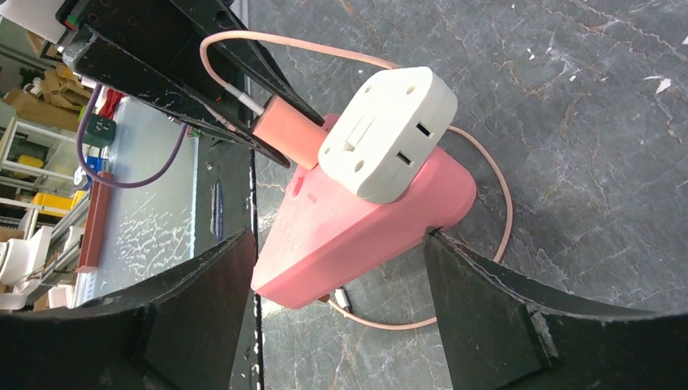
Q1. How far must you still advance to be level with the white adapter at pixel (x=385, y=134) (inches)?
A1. 0.7

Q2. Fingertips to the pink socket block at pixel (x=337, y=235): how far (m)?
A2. 0.006

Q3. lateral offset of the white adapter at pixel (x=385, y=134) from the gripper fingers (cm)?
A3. 1.8 right

